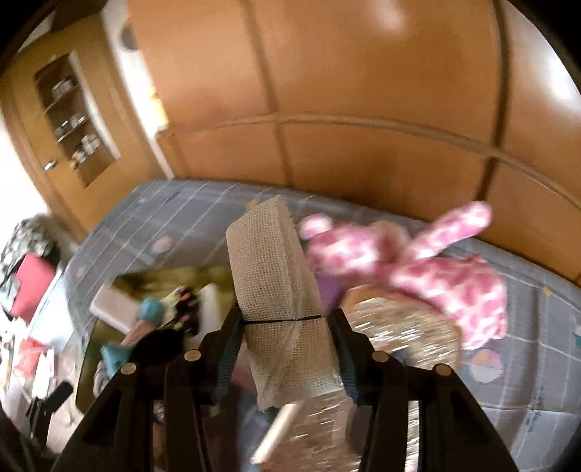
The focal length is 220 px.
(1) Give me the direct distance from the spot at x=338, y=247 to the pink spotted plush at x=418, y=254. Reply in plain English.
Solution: The spot at x=338, y=247 and the pink spotted plush at x=418, y=254 are 78 millimeters apart.
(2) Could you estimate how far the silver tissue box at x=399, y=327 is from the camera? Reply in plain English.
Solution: Measured from the camera, the silver tissue box at x=399, y=327 is 143 millimeters away.
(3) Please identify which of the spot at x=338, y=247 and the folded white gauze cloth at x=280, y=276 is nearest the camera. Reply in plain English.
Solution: When the spot at x=338, y=247 and the folded white gauze cloth at x=280, y=276 are compared by distance to the camera, the closer is the folded white gauze cloth at x=280, y=276.
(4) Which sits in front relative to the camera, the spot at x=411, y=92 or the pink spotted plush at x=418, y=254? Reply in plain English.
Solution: Weighing the spot at x=411, y=92 against the pink spotted plush at x=418, y=254 for camera distance, the nearer is the pink spotted plush at x=418, y=254.
